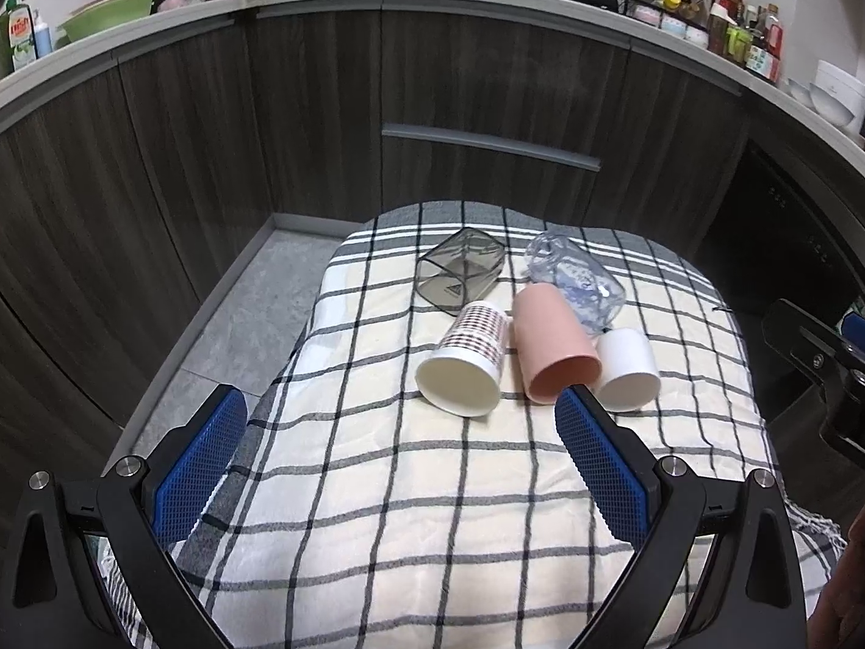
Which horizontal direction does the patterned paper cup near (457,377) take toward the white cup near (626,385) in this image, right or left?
right
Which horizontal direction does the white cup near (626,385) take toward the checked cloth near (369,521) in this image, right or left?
left
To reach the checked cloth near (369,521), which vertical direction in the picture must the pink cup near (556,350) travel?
down
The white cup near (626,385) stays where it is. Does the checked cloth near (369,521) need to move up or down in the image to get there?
up
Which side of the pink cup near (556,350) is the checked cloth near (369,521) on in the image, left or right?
left
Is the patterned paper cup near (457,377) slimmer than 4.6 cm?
No.
